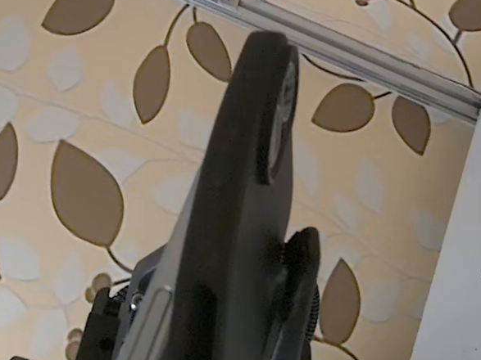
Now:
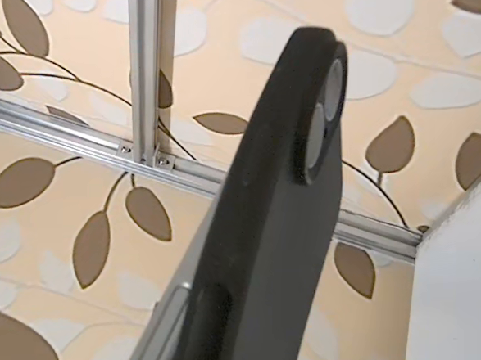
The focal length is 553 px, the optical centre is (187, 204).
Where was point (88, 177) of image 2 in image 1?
[148, 8]
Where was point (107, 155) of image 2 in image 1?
out of view
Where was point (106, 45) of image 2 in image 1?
out of view
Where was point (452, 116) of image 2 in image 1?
out of view
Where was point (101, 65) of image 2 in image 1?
out of view
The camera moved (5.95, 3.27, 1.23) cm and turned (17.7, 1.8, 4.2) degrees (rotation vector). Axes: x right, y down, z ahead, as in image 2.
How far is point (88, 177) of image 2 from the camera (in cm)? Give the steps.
Match in image 1: (148, 8)
Lens distortion: small, but non-square pixels can throw off triangulation
Estimated depth ~ 87.0 cm
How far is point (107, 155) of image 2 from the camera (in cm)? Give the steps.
Match in image 1: out of view, so can't triangulate
Estimated depth ~ 87.0 cm
